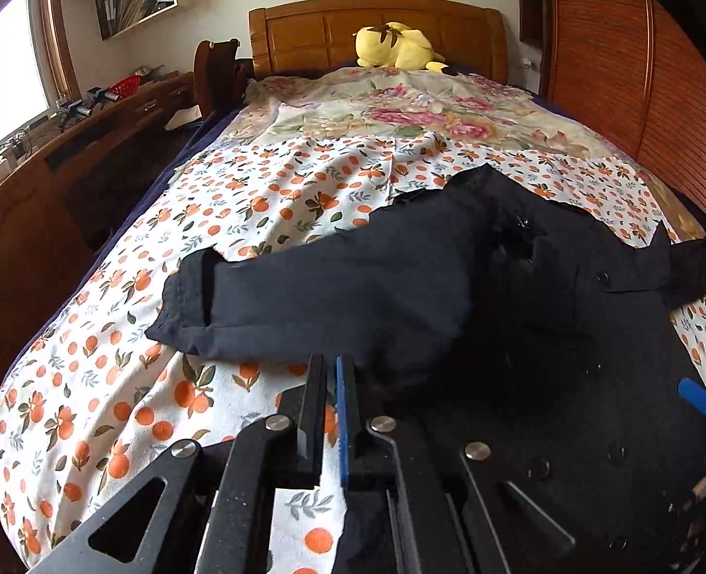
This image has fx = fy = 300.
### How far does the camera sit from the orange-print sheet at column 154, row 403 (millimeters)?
218 millimeters

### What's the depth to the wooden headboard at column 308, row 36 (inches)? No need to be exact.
44 inches

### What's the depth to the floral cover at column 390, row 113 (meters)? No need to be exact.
0.78 meters

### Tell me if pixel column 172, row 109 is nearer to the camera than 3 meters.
Yes

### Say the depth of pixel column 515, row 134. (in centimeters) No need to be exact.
65 centimeters

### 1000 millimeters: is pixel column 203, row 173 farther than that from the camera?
No

